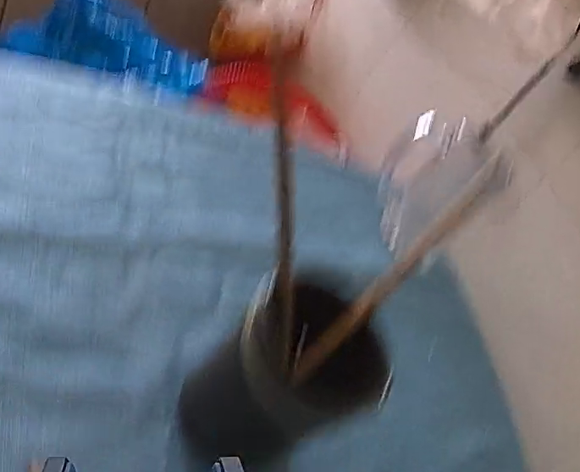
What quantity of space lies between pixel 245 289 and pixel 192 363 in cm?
8.8

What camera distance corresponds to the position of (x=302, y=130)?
0.982m

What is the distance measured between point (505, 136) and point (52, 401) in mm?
719

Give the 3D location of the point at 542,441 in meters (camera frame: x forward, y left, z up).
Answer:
(0.591, -0.348, -0.240)

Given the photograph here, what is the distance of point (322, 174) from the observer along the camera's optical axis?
0.591 m

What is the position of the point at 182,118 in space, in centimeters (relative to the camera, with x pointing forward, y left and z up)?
(50.9, 10.2, 12.0)

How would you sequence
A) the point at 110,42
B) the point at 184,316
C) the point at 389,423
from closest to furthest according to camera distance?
the point at 184,316 < the point at 389,423 < the point at 110,42

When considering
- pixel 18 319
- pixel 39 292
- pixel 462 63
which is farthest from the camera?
pixel 462 63

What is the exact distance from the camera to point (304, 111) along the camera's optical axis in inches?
38.93

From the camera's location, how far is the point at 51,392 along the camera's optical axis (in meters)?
0.247

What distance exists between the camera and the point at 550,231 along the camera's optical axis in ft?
2.148

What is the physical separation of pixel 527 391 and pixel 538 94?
412 mm

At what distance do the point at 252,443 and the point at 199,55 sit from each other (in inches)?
53.21

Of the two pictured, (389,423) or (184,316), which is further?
(389,423)

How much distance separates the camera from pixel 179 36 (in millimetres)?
1360

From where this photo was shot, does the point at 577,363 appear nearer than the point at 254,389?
No

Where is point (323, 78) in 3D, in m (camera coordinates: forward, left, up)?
(1.162, -0.091, 0.360)

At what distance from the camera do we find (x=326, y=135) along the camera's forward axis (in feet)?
3.210

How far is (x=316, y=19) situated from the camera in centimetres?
121.5

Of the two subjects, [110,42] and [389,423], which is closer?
[389,423]

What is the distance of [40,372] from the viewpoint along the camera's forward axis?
0.824ft

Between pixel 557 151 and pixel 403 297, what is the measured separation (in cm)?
36.0

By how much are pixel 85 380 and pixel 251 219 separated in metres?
0.224
